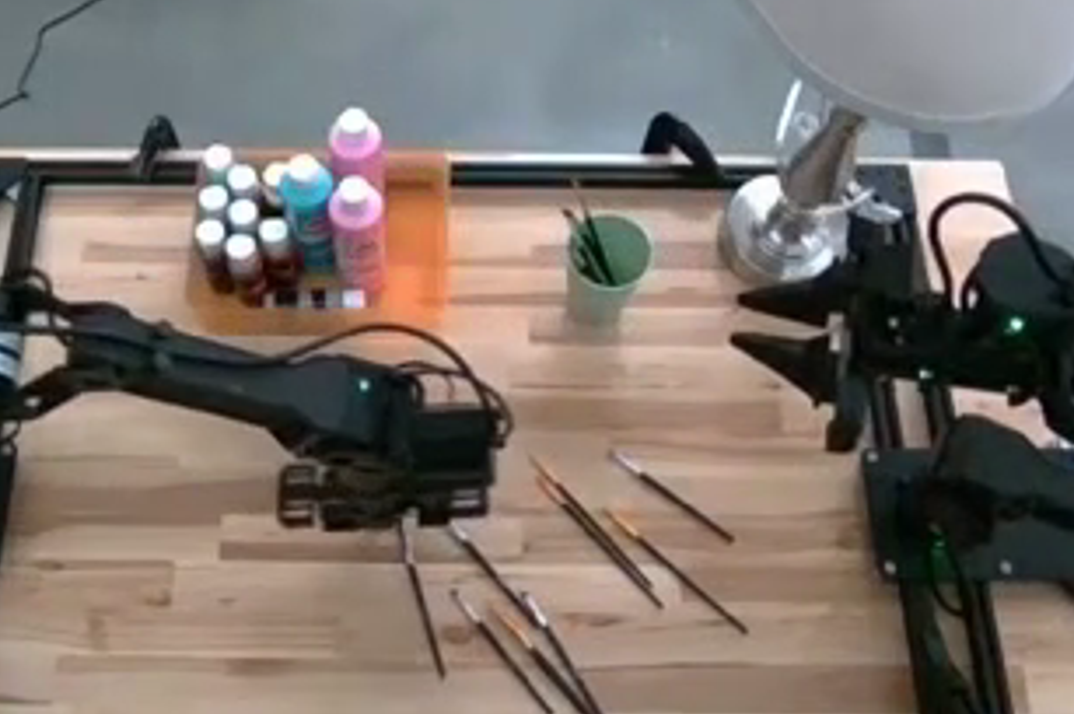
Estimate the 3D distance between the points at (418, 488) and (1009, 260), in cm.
48.4
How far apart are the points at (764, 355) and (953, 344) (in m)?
0.128
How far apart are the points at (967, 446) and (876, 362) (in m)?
0.191
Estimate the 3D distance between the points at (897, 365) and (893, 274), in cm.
8.1
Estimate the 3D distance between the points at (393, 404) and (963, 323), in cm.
41.3
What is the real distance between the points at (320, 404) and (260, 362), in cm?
5.1
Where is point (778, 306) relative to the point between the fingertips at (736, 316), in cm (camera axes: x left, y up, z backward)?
-3.4, 0.8, -0.6
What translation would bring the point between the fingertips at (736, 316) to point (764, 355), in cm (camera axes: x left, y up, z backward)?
-1.5, -2.9, 2.0
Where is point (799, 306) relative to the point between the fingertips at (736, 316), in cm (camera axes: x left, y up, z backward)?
-4.9, 0.8, -0.3
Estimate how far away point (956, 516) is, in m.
0.929
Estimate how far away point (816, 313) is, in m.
0.857
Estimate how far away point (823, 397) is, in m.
0.813
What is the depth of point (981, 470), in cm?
90.8
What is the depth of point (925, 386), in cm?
81.5
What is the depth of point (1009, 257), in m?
0.722
